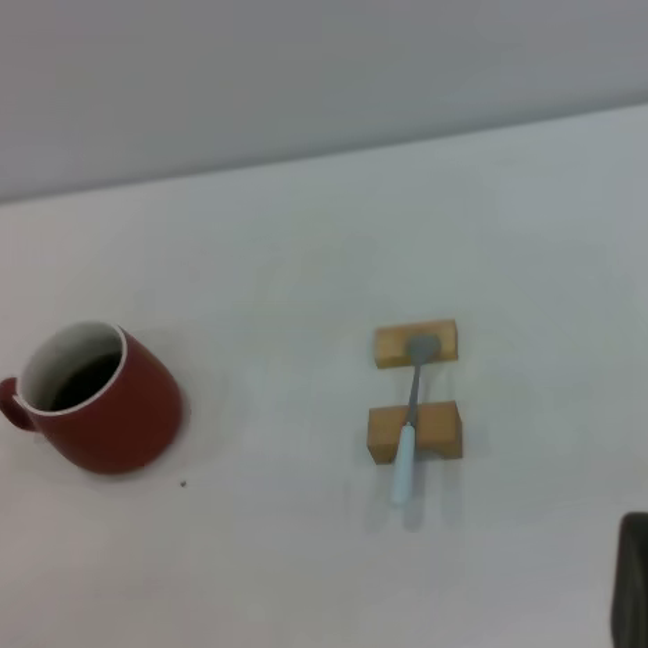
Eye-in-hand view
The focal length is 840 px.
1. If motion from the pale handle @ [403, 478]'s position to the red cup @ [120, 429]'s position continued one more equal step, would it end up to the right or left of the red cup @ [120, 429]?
Left
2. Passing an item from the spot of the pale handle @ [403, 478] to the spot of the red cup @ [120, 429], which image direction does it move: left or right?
Left
